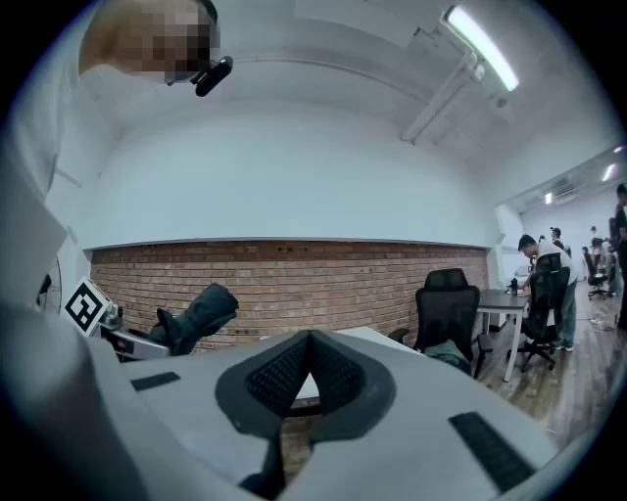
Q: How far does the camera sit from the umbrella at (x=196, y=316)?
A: I'd say 21.6 cm.
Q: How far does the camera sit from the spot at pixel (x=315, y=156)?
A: I'd say 107.1 cm.
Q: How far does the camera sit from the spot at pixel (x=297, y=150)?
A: I'd say 105.0 cm.
